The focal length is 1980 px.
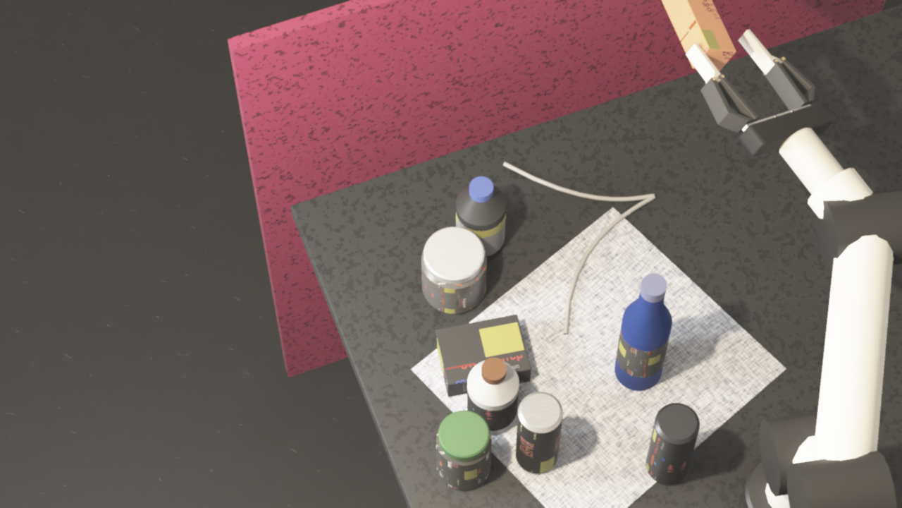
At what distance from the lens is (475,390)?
7.829 feet

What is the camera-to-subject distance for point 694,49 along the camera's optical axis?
7.936 feet

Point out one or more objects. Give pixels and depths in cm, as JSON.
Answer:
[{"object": "box", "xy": [480, 348], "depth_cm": 247.9}]

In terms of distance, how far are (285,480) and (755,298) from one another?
1.126 meters

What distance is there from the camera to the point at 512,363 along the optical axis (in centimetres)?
247.0

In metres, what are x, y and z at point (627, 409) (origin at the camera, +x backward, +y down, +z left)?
(-2.479, 0.194, -0.221)

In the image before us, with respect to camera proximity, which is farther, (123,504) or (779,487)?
(123,504)

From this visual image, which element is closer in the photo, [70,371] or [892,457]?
[892,457]

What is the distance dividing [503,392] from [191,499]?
1146 mm

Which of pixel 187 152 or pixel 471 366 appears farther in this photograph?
pixel 187 152

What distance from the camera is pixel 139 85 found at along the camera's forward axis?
378.0 centimetres

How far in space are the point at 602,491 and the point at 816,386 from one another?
309 millimetres

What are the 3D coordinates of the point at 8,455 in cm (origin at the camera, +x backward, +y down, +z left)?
(-341.7, 34.7, 76.3)

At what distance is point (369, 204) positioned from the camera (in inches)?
103.29

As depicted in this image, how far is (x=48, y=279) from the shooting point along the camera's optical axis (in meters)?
3.581

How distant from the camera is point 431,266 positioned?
2472 mm

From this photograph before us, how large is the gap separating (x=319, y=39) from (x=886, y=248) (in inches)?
31.91

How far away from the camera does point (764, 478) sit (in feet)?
7.871
